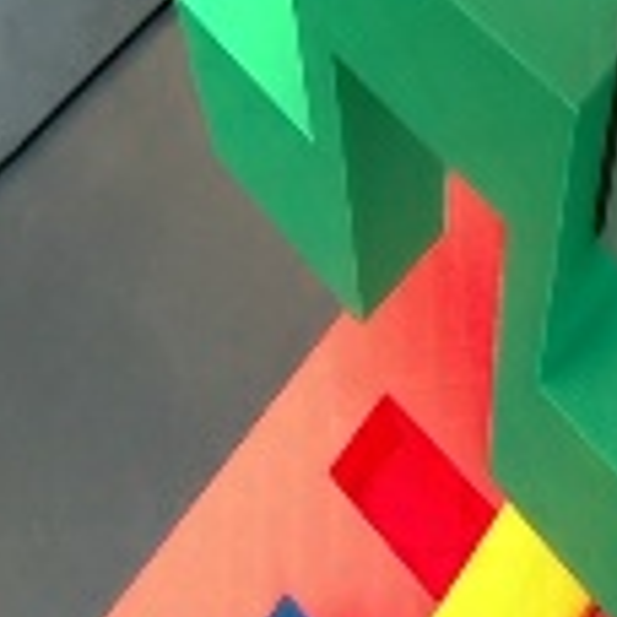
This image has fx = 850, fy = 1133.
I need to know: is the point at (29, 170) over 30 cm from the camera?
Yes.
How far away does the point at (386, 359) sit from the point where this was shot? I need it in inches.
Approximately 13.6 in.
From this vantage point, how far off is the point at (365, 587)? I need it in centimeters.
Approximately 31.5 cm.
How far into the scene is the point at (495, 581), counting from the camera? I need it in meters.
Approximately 0.279 m.
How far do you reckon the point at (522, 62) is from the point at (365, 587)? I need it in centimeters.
Approximately 23.0 cm.
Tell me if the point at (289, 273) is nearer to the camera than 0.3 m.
No.
